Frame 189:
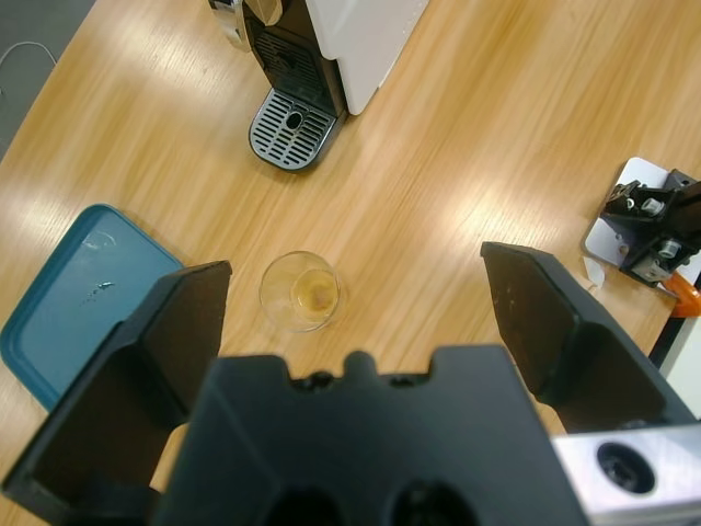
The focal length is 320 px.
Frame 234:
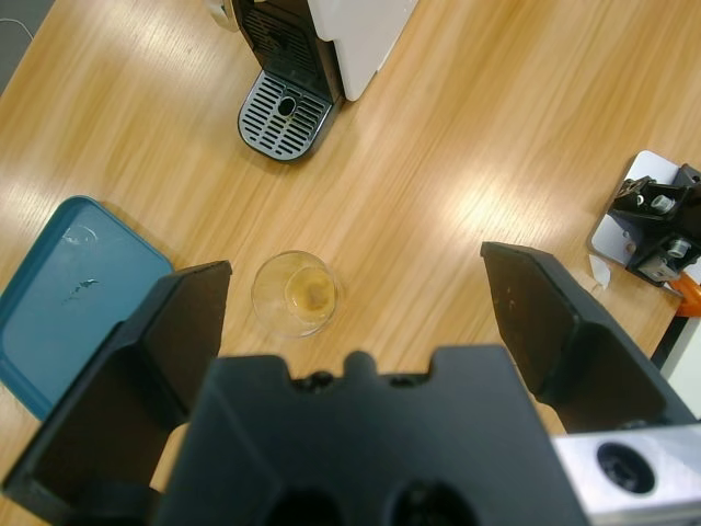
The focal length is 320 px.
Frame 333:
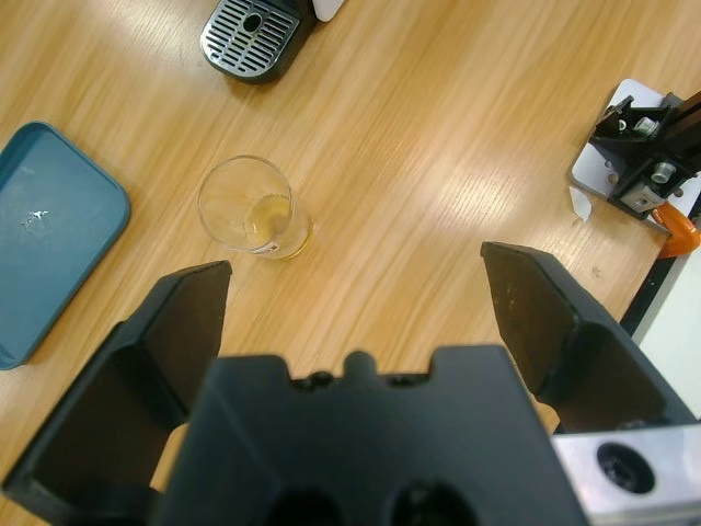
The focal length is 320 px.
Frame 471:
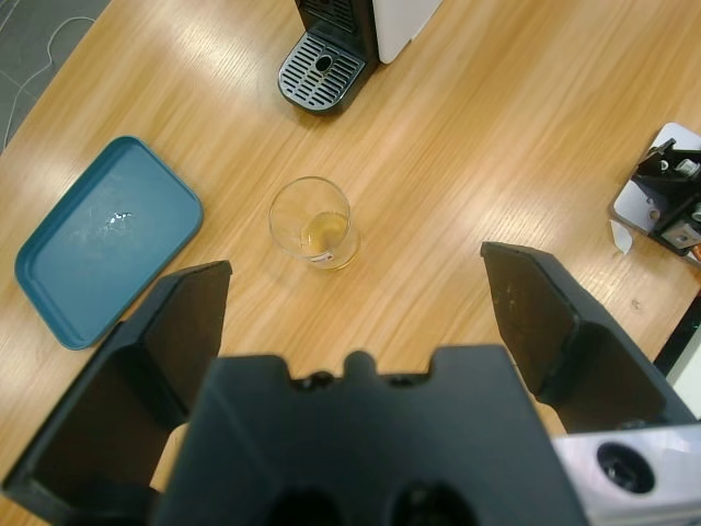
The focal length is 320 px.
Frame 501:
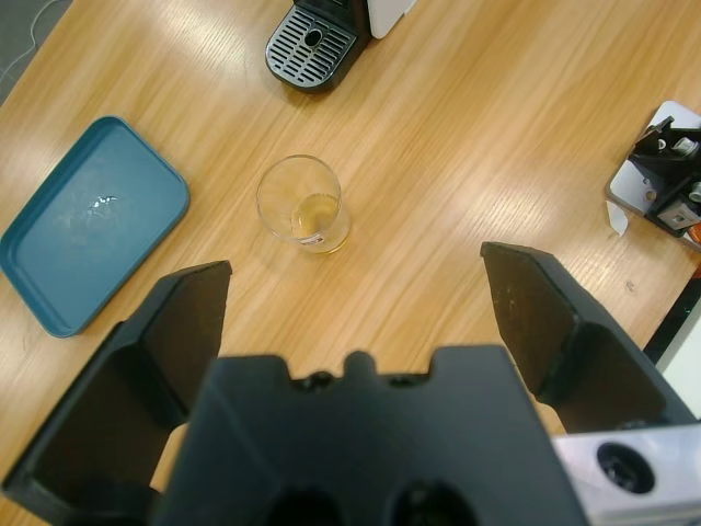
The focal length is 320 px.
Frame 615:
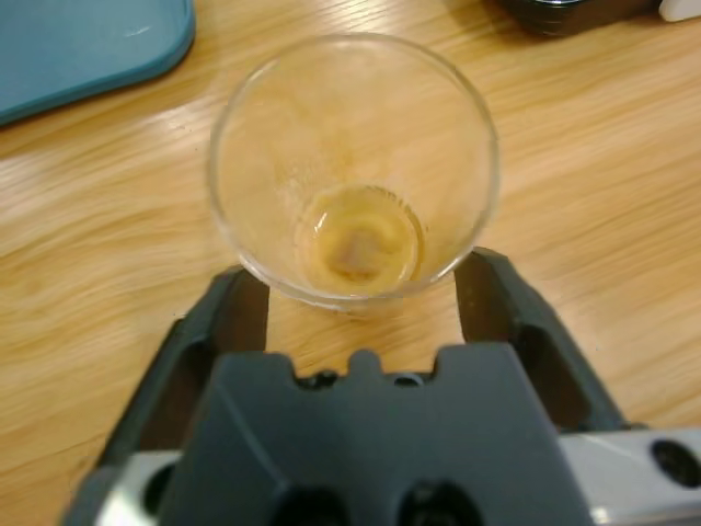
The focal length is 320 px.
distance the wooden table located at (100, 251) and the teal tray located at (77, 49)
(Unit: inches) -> It comes to 5 in.
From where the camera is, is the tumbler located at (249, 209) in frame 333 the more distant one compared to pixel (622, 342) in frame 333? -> Yes
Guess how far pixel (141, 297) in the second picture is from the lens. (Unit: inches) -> Depth: 14 in.
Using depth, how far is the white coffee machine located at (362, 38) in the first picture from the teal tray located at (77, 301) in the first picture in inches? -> Straight line: 17 in.
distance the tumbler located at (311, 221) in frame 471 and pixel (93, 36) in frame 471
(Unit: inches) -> Close to 18 in.
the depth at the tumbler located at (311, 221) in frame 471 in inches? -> It's about 13 in away.
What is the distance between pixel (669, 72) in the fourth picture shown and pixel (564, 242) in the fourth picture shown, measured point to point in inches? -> Looks like 8 in.
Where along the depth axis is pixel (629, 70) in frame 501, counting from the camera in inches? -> Pixel (629, 70) in frame 501 sits about 12 in away.
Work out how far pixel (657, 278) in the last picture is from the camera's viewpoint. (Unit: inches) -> Depth: 6 in.
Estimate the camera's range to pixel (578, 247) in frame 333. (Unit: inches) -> 12 in or so.
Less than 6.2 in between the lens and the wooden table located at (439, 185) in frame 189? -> No
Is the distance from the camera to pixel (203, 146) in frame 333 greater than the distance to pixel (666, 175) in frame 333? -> Yes
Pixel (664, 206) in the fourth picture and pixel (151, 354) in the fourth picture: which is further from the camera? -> Pixel (664, 206) in the fourth picture is more distant.
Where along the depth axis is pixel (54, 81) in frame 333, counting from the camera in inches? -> 14 in from the camera.
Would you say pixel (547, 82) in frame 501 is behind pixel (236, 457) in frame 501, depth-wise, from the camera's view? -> Yes
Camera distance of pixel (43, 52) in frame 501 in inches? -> 17 in.
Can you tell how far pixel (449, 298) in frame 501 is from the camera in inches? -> I'd estimate 13 in.
